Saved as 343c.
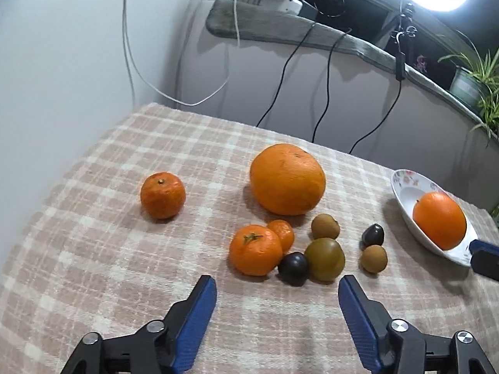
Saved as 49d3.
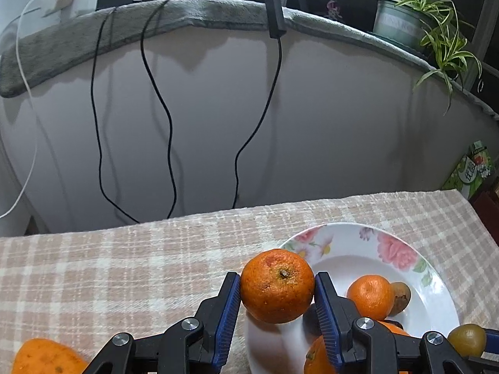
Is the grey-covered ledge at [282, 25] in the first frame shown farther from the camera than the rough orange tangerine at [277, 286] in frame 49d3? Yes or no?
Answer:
Yes
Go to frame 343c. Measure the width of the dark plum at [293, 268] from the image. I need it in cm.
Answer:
About 2.4 cm
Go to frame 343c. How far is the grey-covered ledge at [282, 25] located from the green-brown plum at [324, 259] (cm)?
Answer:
About 44.6 cm
